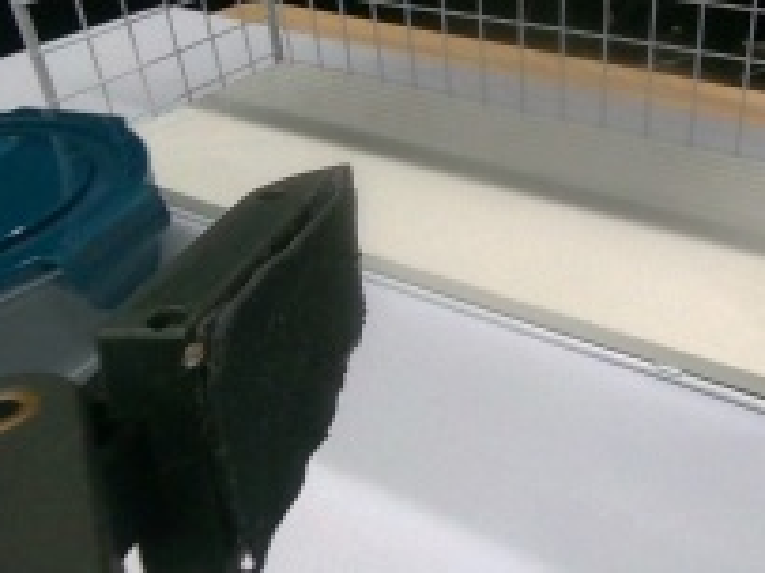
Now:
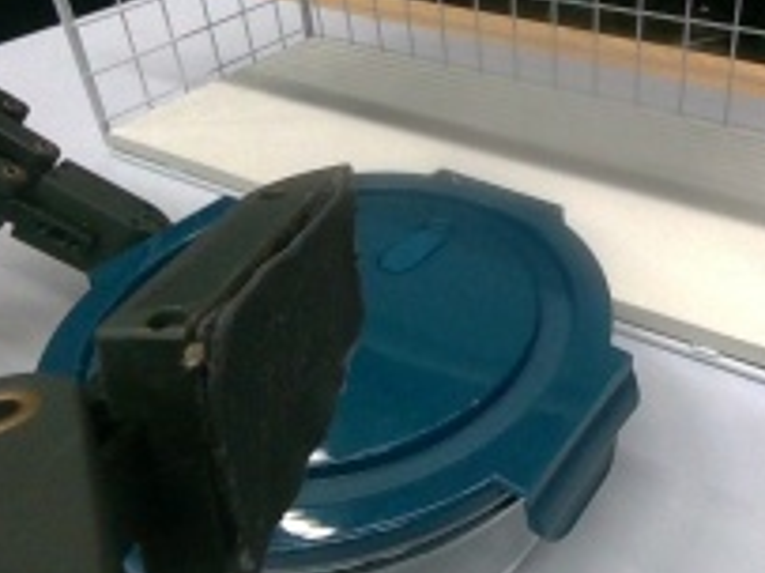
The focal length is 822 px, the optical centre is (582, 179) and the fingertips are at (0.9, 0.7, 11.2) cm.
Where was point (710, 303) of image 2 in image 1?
[673, 322]
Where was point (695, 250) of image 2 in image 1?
[657, 270]
